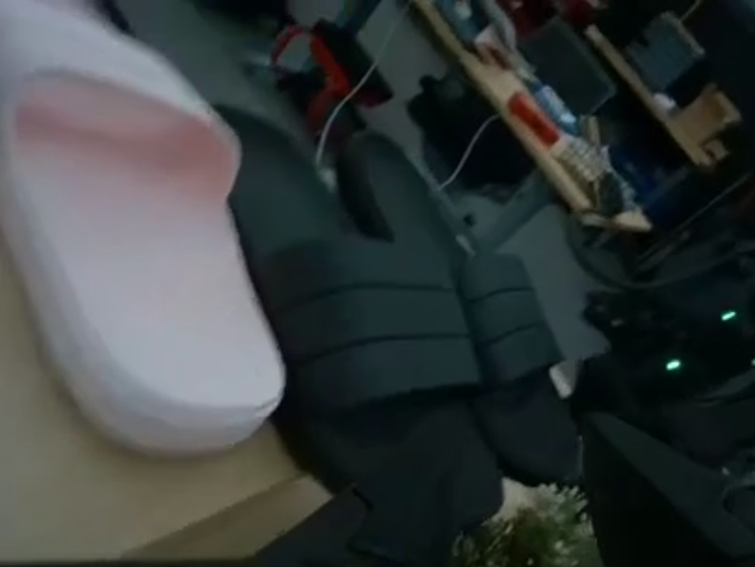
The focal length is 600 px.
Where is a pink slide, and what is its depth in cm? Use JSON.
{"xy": [101, 147], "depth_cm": 24.4}
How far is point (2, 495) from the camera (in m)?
0.19
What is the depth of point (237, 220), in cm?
29.4
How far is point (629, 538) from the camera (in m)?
0.08
